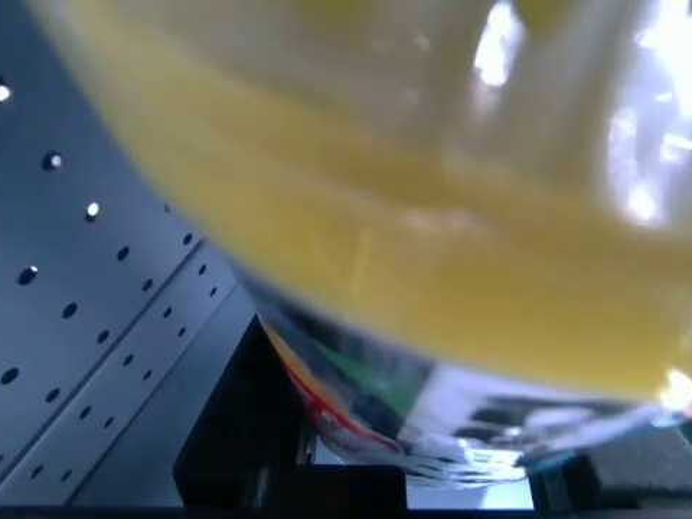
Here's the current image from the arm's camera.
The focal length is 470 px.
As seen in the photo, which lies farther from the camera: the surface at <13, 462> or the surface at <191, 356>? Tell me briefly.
The surface at <191, 356>.
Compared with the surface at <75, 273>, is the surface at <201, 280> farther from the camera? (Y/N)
Y
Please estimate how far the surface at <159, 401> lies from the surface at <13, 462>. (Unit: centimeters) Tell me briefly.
Best guess: 6.7 cm.
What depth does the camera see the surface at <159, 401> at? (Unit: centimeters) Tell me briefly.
Estimated at 21.8 cm.
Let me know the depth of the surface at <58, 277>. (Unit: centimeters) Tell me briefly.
Maybe 13.6 cm.
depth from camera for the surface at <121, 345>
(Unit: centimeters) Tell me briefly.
Estimated at 17.9 cm.
